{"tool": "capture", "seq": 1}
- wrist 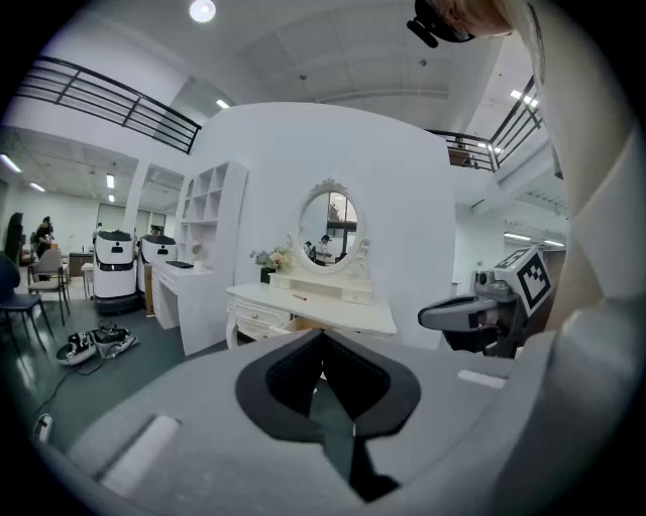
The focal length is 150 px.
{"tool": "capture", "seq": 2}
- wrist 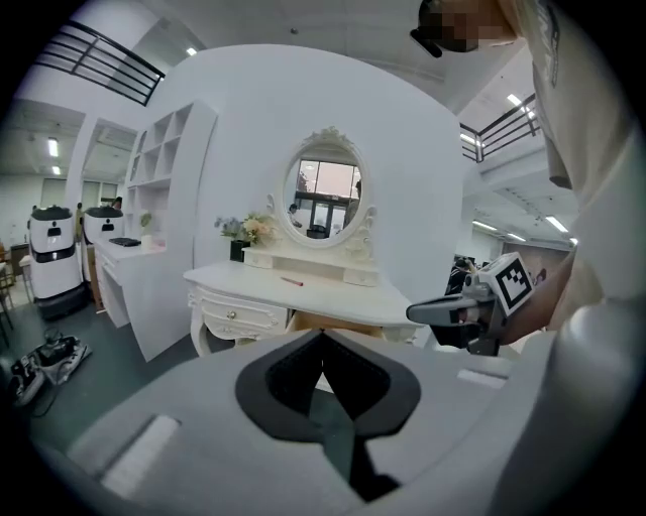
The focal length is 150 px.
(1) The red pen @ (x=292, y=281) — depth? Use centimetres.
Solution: 67.2 centimeters
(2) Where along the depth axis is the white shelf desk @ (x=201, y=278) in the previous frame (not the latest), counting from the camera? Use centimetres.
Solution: 118.1 centimeters
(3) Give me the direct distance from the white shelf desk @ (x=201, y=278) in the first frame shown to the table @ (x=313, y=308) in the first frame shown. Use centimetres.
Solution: 114.4 centimeters
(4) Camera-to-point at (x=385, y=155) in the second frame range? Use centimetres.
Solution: 78.1 centimeters
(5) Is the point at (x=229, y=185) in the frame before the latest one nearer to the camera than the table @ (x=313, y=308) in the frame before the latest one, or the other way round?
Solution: The table @ (x=313, y=308) in the frame before the latest one
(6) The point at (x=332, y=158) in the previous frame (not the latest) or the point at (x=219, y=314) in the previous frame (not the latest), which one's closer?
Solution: The point at (x=332, y=158) in the previous frame (not the latest)
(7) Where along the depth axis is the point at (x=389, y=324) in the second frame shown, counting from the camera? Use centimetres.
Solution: 45.7 centimeters
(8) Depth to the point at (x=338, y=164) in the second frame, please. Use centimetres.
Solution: 84.6 centimeters
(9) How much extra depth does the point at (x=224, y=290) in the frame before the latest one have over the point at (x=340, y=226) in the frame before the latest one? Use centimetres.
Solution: 29.3 centimeters
